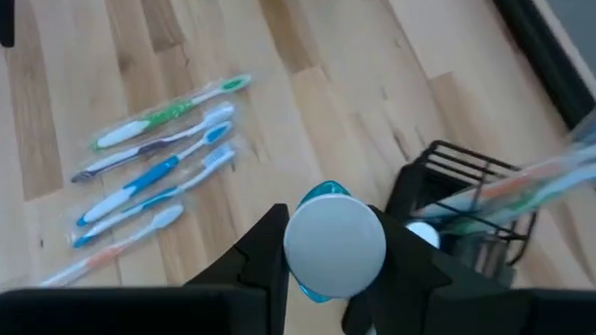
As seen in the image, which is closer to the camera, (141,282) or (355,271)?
(355,271)

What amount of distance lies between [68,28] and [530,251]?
21.46 inches

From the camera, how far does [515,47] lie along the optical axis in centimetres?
34.0

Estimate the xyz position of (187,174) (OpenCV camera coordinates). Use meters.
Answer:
(-0.112, 0.007, 0.346)

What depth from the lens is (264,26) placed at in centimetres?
37.4

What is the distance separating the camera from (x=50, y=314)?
0.035 meters

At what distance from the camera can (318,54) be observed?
36.1cm

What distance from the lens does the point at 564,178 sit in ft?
0.588

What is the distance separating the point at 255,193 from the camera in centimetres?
33.7

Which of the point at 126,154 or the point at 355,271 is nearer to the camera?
the point at 355,271

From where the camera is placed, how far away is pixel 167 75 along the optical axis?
375 mm

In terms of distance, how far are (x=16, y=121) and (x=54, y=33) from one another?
0.378 feet

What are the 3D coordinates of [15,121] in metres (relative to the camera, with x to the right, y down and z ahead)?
(-0.324, -0.052, 0.382)

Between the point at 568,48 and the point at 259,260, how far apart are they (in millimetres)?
382

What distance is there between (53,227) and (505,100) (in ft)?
1.554

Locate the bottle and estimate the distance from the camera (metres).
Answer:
[325,245], 0.075 metres

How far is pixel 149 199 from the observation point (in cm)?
33.8

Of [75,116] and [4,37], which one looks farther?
[75,116]
